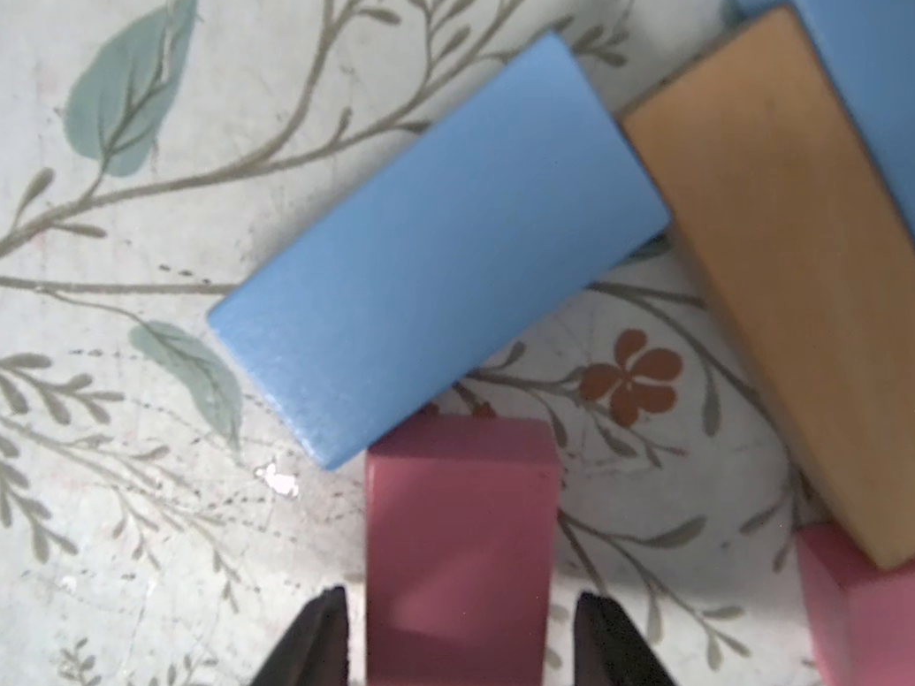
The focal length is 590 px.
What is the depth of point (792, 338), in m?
0.083
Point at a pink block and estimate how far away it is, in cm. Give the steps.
Position in the image: (461, 480)
Endpoints: (368, 608), (546, 617)
Apparent span = sqrt((546 - 368)^2 + (617 - 608)^2) = 178 px
Real span: about 2.8 cm
Distance from the camera = focal length * real span / apparent span = 590 * 2.8 / 178 = 9.3 cm
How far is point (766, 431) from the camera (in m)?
0.100
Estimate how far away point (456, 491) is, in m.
0.088
